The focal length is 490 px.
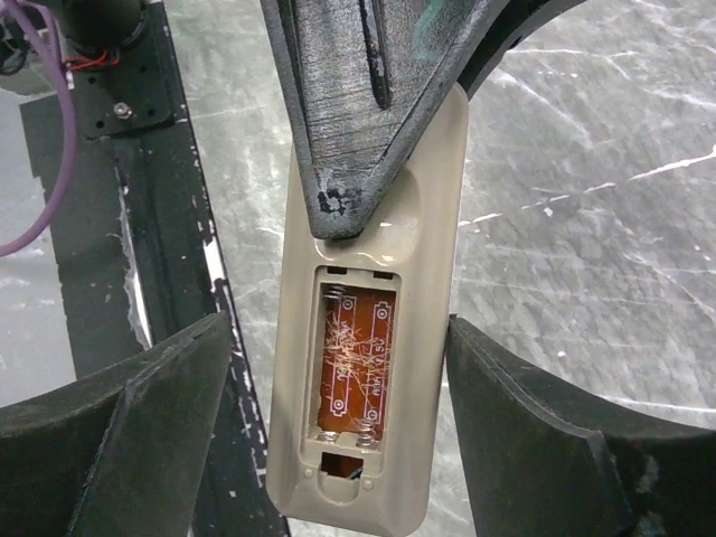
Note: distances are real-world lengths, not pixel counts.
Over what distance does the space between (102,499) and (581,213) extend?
1.272 ft

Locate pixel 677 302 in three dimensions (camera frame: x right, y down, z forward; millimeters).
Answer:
(247, 26, 374)

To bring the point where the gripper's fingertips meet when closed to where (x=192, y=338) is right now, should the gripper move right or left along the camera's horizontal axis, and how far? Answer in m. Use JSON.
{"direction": "left", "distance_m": 0.034}

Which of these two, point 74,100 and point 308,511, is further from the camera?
point 74,100

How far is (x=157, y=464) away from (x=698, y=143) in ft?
1.545

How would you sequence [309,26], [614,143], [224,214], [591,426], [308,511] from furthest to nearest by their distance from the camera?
[614,143], [224,214], [308,511], [309,26], [591,426]

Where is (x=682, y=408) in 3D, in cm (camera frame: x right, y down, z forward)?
(23.9, 10.3, 35.7)

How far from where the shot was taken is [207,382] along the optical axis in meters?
0.132

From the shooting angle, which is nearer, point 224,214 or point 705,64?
point 224,214

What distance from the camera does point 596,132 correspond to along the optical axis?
1.322 ft

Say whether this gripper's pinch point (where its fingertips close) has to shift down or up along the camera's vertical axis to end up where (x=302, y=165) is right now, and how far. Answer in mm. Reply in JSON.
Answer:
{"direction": "up", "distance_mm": 44}

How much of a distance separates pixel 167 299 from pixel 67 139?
13.1cm

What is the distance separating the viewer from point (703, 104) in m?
0.414

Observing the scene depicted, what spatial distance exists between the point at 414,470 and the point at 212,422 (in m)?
0.058

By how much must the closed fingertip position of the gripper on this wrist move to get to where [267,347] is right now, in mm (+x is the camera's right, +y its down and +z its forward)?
(-58, 39, 204)

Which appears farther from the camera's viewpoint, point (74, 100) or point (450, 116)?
point (74, 100)

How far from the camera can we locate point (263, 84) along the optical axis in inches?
15.70

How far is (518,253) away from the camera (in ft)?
1.237

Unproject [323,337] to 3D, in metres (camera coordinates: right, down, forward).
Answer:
(-0.010, 0.020, 0.141)

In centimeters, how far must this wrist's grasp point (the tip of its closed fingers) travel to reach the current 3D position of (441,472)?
23.7

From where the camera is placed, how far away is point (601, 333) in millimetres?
366

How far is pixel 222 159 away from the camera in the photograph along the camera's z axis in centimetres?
38.3

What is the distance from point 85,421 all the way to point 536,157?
389mm

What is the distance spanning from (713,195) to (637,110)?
9.3cm

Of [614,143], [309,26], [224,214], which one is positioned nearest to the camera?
[309,26]

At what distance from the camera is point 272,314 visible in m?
0.358

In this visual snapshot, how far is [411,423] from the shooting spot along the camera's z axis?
0.430 feet
